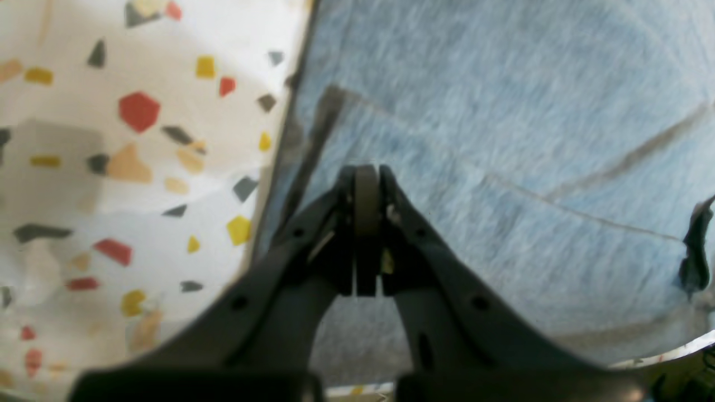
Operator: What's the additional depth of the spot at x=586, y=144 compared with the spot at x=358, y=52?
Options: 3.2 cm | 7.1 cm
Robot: 7.1 cm
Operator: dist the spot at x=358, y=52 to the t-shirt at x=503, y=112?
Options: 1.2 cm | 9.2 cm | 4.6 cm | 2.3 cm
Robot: 9.2 cm
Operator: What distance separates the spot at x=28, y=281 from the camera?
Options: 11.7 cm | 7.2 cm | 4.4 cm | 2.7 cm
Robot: 11.7 cm
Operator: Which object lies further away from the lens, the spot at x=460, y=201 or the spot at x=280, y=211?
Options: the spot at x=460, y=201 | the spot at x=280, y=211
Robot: the spot at x=460, y=201
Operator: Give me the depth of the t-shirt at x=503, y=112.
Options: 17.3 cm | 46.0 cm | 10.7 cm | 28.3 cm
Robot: 17.3 cm
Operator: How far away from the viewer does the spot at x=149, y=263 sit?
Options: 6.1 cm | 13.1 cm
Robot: 13.1 cm
